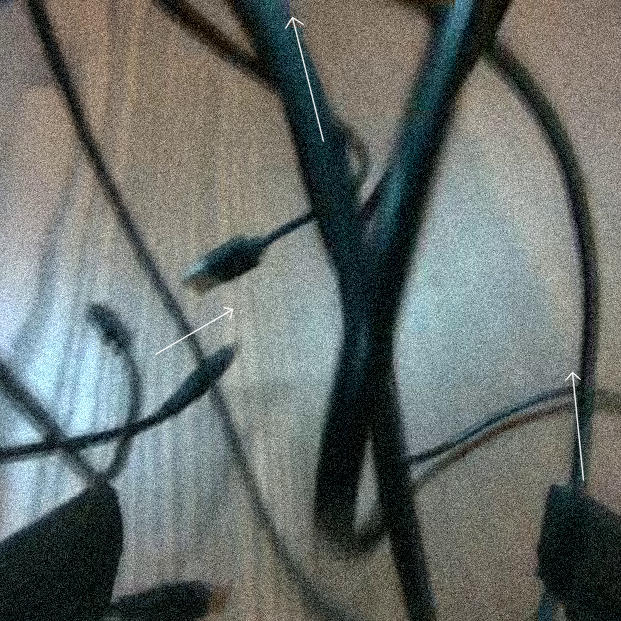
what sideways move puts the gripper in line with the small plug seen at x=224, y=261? 6.0 cm to the left, approximately.
